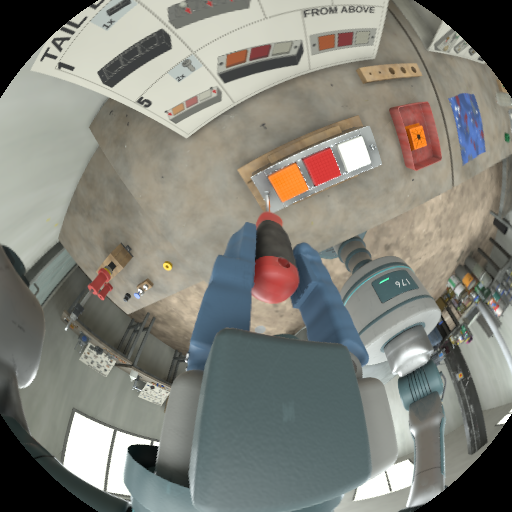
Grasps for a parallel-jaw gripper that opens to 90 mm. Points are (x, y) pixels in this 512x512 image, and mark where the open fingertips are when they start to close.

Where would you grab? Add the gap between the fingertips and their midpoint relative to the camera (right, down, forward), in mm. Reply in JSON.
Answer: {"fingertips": [[420, 152], [425, 170]], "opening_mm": 47, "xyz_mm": [384, -216, 247]}

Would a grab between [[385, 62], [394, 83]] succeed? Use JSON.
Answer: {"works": true}

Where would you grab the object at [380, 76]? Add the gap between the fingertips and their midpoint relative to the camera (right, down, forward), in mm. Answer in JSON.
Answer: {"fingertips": [[385, 61], [396, 83]], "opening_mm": 54, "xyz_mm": [273, -371, 148]}

